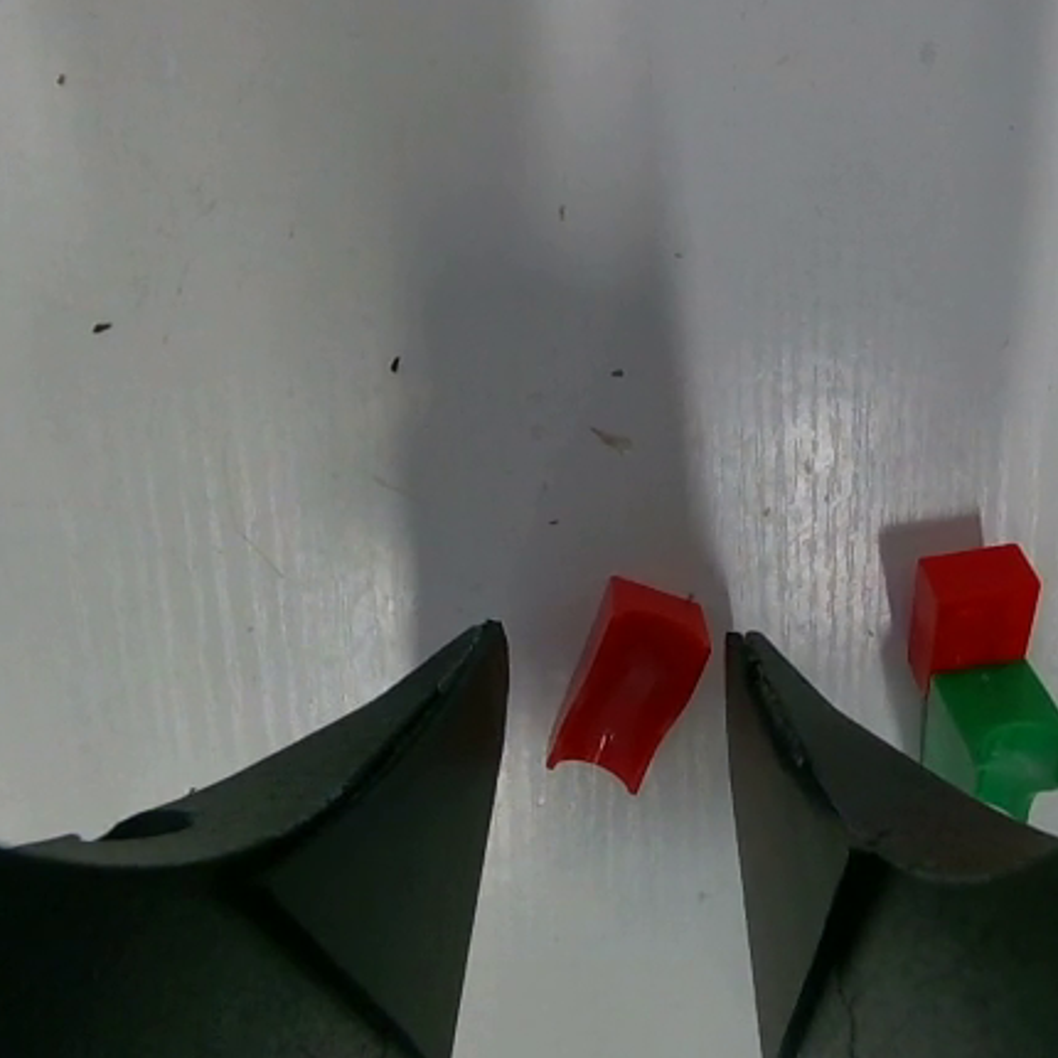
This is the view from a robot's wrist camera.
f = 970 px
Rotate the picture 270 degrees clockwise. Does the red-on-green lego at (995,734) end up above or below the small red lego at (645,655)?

above

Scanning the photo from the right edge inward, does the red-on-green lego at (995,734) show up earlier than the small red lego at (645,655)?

yes

